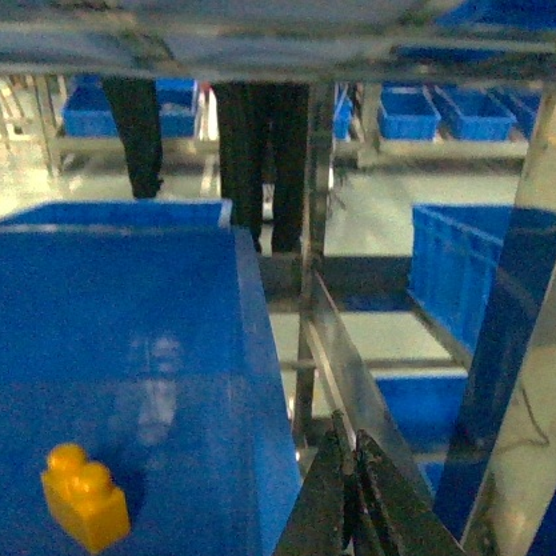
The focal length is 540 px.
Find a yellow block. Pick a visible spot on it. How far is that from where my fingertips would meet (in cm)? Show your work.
Where the fingertips would meet: pixel (345, 453), depth ~ 10.0 cm
Yellow block: pixel (87, 503), depth ~ 36.4 cm
Forward = object depth - fingertip depth = 36.4 - 10.0 = 26.4 cm
Right of the fingertips ~ -15.2 cm
Down from the fingertips ~ 9.4 cm
Straight-line distance = sqrt(forward**2 + right**2 + down**2) = sqrt(26.4**2 + (-15.2)**2 + 9.4**2) = 31.9 cm
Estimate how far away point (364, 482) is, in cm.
8.7
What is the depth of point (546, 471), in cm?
22.8
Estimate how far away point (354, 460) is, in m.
0.093
